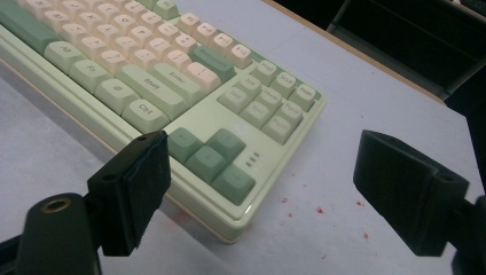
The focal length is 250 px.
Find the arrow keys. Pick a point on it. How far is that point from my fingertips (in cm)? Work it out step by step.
Where the fingertips would meet: pixel (262, 152), depth: about 11.2 cm
Arrow keys: pixel (209, 160), depth: about 13.9 cm
Forward = object depth - fingertip depth = 13.9 - 11.2 = 2.7 cm
Right of the fingertips: about -2.7 cm
Down from the fingertips: about 0.7 cm
Straight-line distance = sqrt(forward^2 + right^2 + down^2) = sqrt(2.7^2 + (-2.7)^2 + 0.7^2) = 3.9 cm
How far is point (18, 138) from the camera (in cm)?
14.2
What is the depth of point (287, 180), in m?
0.188
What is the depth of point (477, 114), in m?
1.317
